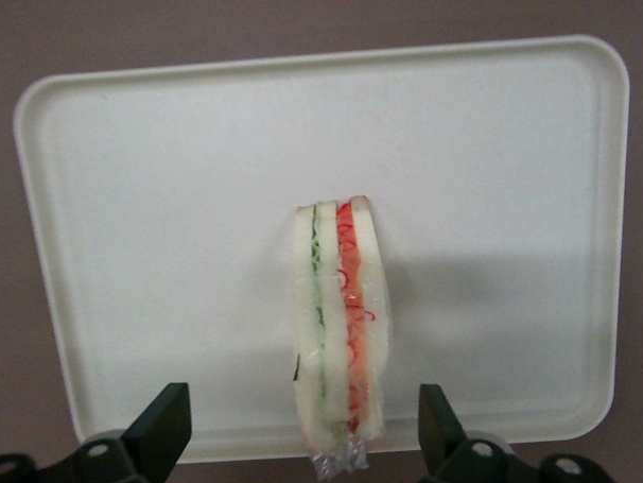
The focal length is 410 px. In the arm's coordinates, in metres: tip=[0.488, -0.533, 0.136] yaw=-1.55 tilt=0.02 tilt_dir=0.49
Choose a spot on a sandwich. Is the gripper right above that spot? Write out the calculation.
Sandwich: pixel (340, 317)
Spot straight below the gripper: (314, 352)
Gap right in the image ≈ 0.012 m
Gap up in the image ≈ 0.017 m
Image right, in the arm's axes = (cos(yaw), sin(yaw)) = (cos(-1.55), sin(-1.55)) = (0.021, -1.000)
Image up, in the arm's axes = (-sin(yaw), cos(yaw)) = (1.000, 0.021)
Move = gap right × image right + gap up × image up = 0.012 × (0.021, -1.000) + 0.017 × (1.000, 0.021) = (0.017, -0.012) m
Target = tip + move = (0.488, -0.533) + (0.017, -0.012) = (0.505, -0.545) m
Length of the move = √(0.017² + (-0.012)²) = 0.021 m
Lined up (within 0.02 m)? 0.021 ≥ 0.02, so no
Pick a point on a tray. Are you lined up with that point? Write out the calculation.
Tray: pixel (156, 212)
Spot straight below the gripper: (314, 352)
Gap right in the image ≈ -0.109 m
Gap up in the image ≈ 0.069 m
Image right, in the arm's axes = (cos(yaw), sin(yaw)) = (cos(-1.55), sin(-1.55)) = (0.021, -1.000)
Image up, in the arm's axes = (-sin(yaw), cos(yaw)) = (1.000, 0.021)
Move = gap right × image right + gap up × image up = -0.109 × (0.021, -1.000) + 0.069 × (1.000, 0.021) = (0.067, 0.110) m
Target = tip + move = (0.488, -0.533) + (0.067, 0.110) = (0.555, -0.423) m
Length of the move = √(0.067² + 0.110²) = 0.129 m
Lined up (within 0.02 m)? 0.129 ≥ 0.02, so no
